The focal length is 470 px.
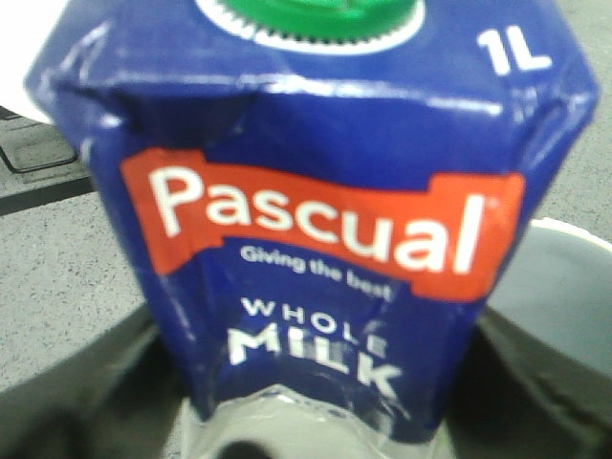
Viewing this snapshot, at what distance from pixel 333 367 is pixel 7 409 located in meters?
0.052

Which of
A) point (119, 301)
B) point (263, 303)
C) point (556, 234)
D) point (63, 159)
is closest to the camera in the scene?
point (263, 303)

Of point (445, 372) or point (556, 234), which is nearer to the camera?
point (445, 372)

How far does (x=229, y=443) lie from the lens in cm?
11.2

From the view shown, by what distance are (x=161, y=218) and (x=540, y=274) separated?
6.64 inches

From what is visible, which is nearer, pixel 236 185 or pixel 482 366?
pixel 236 185

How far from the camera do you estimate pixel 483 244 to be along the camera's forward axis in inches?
2.51

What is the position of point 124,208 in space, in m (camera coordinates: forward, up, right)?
(0.066, 0.000, -0.025)

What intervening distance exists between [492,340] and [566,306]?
133mm

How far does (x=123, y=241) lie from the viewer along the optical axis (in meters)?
0.071

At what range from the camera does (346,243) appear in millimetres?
66

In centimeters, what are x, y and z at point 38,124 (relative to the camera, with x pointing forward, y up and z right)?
(38.6, 6.8, -21.9)

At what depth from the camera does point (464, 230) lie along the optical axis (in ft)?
0.204

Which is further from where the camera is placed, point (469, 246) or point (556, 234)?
point (556, 234)

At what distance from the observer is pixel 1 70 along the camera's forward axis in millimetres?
251

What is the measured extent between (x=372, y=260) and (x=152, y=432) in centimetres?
5.7

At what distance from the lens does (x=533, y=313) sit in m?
0.199

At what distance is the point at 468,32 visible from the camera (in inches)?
2.40

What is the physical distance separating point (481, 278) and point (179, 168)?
0.045m

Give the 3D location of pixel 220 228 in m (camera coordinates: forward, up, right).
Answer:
(0.069, -0.003, -0.013)

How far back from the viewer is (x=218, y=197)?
65 mm

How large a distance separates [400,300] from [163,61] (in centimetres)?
4.7

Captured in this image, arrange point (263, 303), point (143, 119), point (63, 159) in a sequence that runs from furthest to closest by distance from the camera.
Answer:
point (63, 159) > point (263, 303) > point (143, 119)
